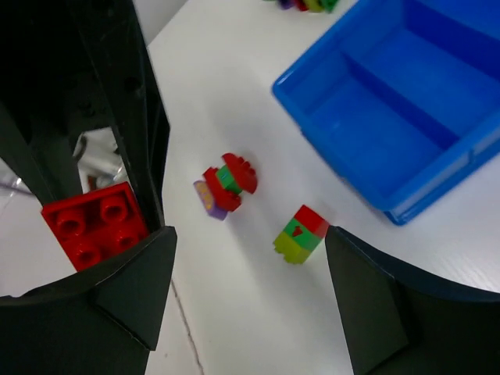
### The distance from the gripper fingertips to the purple lego near column 214, row 211 is what?
27.2 centimeters in a straight line.

### What lateral correction lines the TCP up with the red lego near column 96, row 224?
About 6.2 centimeters left.

### State whether the green brick near column 224, row 176 appears left or right of the gripper.
Hmm, left.

### How far does the hand have to reach forward to get level with the green brick near column 224, row 176?
Approximately 20.9 centimeters.

